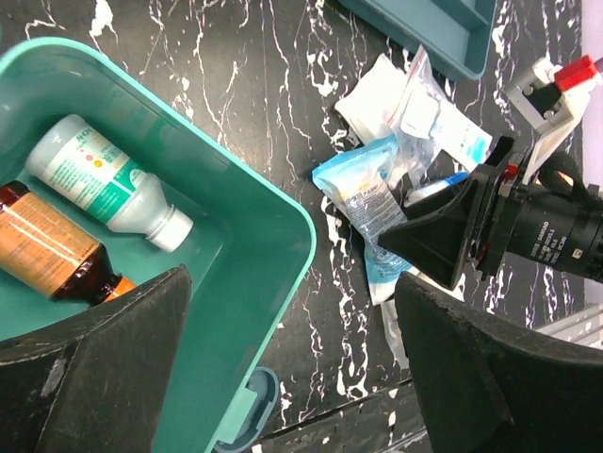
Give the depth of the white bottle located at 105,180 relative to the camera. Report lengths in inches. Return JSON.
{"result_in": 8.6}
What's the range from the camera to the surface at 252,74? Report lengths in inches. Return JSON.
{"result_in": 12.3}
Along the viewing direction, how far away is the brown bottle located at 52,249? Report lengths in inches. Return JSON.
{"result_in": 8.1}
What is the true 3D distance from the surface at 54,219 to the white bottle located at 105,180? Report lengths in inches. Return JSON.
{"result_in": 1.4}
Please estimate how far the surface at 57,33 lies from the brown bottle located at 52,249. Report lengths in inches. Return JSON.
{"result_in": 5.8}
Is the separation between the surface at 312,179 and the camera under 6.1 inches? Return JSON.
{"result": false}
Q: distance between the surface at 398,133 and the surface at 252,74? Report lengths in inches. Return JSON.
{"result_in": 5.5}
